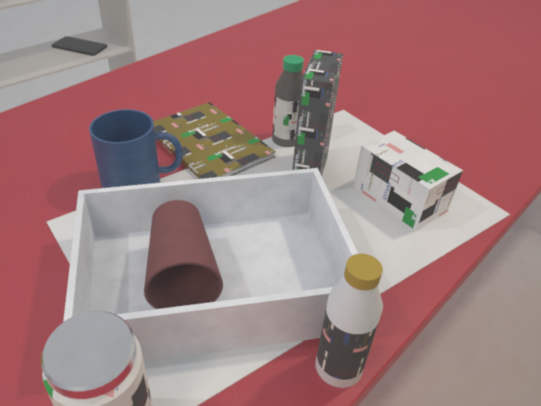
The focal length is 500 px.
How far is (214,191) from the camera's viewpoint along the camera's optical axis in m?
0.633

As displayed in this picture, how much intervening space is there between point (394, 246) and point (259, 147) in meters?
0.265

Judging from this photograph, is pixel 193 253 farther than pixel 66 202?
No

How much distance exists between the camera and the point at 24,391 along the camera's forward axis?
0.480 meters

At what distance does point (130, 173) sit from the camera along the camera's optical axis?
2.193 ft

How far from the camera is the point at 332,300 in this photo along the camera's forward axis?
0.448m

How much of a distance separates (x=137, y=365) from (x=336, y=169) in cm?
48.6

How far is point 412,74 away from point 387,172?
43.8cm

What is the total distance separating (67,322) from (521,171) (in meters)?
0.703

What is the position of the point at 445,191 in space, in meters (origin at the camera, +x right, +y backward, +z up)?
(0.228, -0.672, 0.015)

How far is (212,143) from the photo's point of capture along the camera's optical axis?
31.47 inches

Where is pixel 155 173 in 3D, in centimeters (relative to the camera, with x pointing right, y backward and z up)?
(-16.3, -70.3, 4.1)

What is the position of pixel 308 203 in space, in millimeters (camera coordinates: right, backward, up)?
(51, -681, -1)

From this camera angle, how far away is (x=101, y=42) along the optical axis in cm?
150.7

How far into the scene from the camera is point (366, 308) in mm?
433

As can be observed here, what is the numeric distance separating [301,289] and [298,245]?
7.2cm

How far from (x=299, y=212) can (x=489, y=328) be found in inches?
42.11

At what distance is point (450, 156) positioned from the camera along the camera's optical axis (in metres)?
0.825

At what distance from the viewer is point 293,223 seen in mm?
677
